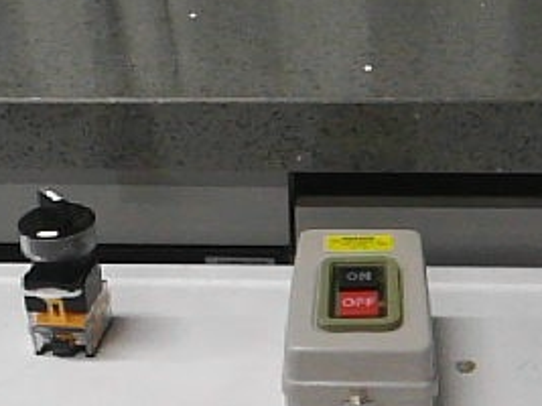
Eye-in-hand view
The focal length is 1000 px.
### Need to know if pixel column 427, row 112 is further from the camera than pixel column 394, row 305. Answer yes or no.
yes

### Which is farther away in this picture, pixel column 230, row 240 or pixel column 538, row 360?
pixel column 230, row 240

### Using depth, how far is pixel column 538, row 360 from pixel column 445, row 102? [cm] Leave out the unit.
13

